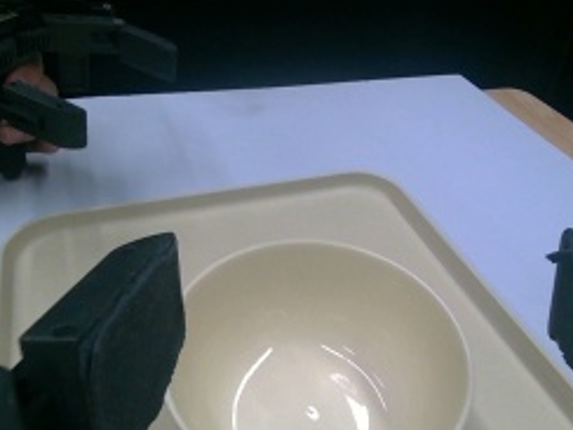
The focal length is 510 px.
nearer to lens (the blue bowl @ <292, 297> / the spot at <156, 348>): Not in this picture.
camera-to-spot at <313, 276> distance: 25.0cm.
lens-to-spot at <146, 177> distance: 39.2cm.
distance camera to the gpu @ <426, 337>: Not found.
